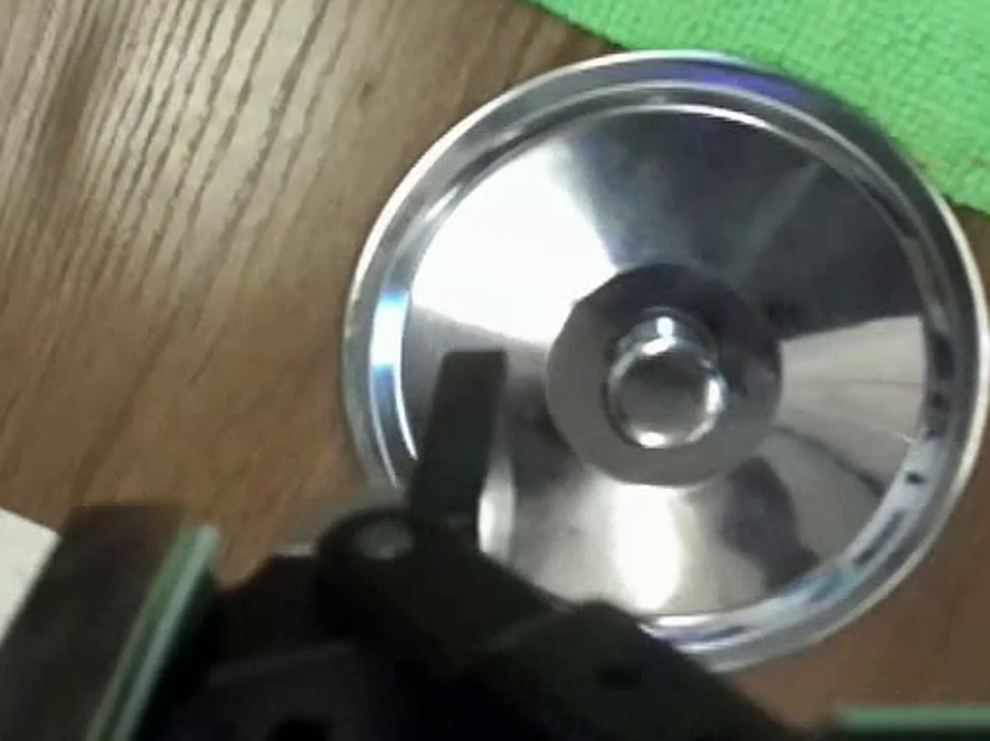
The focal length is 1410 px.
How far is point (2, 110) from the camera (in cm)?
20.9
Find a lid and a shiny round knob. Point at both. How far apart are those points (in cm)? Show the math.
Lid: at (663, 231), depth ≈ 20.8 cm
Shiny round knob: at (663, 372), depth ≈ 21.2 cm
Difference across the image ≈ 2.1 cm
Depth difference = 21.2 − 20.8 = 0.4 cm
Total distance = √(difference across the image² + depth difference²) = √(2.1² + 0.4²) = 2.1 cm
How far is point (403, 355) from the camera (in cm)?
21.2
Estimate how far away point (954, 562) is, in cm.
22.0
